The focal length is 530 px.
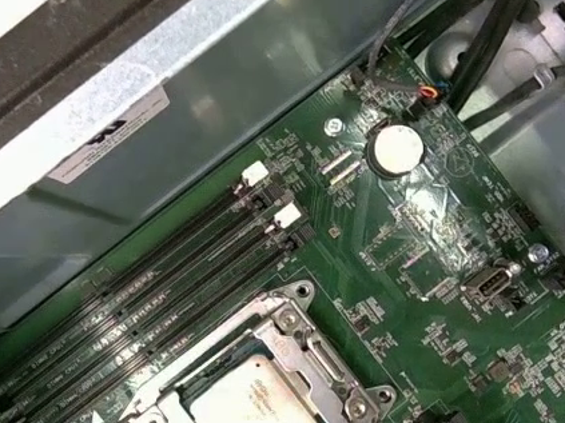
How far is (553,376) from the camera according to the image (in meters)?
0.23

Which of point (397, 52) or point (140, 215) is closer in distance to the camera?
point (140, 215)

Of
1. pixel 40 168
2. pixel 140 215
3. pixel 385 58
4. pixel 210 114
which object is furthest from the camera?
pixel 385 58

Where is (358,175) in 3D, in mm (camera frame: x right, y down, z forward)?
(31, -15, 227)

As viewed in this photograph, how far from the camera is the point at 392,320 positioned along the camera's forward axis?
223 millimetres

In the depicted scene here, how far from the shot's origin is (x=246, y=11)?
0.08 meters

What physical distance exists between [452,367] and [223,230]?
0.367 feet

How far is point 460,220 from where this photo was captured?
0.752 feet

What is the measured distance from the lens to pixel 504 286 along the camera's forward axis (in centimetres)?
21.9

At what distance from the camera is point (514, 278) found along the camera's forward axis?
0.23m

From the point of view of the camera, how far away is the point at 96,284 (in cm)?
21.3

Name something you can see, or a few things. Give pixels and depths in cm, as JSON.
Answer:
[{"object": "motherboard", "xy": [432, 263], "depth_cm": 22.7}, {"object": "cpu cover", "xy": [327, 376], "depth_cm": 21.3}]

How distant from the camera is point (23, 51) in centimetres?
7.1

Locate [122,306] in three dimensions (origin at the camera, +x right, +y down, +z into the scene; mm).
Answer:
(-67, 39, 213)

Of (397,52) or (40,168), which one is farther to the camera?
(397,52)

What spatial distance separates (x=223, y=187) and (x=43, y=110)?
0.15 metres

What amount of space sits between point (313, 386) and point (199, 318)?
0.05 m

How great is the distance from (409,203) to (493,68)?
0.257 ft
